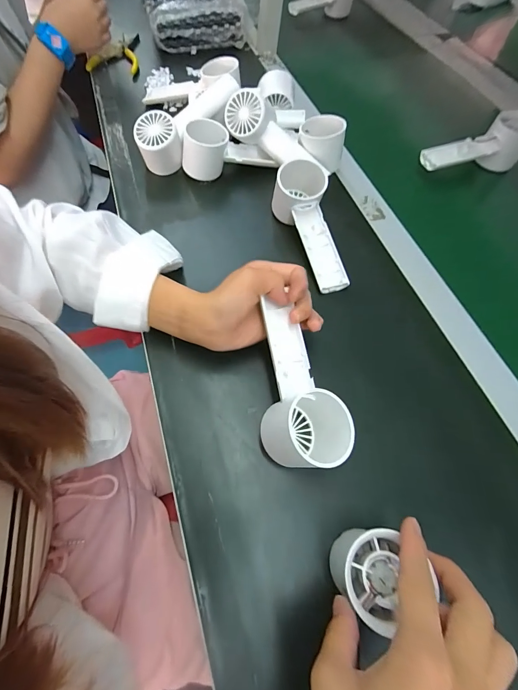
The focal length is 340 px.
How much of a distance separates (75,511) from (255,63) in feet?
2.642

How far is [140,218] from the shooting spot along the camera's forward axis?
429 millimetres

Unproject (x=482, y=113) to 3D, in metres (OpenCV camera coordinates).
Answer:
(0.401, -0.423, 0.649)

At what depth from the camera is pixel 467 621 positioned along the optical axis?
193 millimetres

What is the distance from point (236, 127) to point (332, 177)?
0.145 meters

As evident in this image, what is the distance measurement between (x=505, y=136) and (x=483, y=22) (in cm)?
64.5

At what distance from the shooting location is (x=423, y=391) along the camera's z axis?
0.349 metres

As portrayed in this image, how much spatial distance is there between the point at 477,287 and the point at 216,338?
1.924ft

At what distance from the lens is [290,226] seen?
0.429 m

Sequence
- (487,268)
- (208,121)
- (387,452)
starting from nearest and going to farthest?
1. (387,452)
2. (208,121)
3. (487,268)

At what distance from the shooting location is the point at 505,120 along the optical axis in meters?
0.486

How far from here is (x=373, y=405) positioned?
0.347m

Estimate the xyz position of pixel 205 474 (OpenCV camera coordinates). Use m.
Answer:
(-0.048, 0.111, 0.288)

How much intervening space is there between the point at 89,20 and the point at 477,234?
28.88 inches

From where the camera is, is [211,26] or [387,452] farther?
[211,26]

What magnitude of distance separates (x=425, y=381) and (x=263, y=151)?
36.0 cm

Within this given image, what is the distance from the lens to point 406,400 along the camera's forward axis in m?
0.348

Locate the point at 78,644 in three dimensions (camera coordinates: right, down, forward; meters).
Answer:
(-0.161, 0.264, 0.288)

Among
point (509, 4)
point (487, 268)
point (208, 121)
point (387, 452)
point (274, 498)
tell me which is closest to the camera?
point (274, 498)

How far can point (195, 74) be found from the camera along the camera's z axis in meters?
0.572

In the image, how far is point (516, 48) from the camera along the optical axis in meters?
0.870

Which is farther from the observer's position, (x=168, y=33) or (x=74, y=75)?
(x=74, y=75)

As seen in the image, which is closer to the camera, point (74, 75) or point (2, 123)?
point (2, 123)
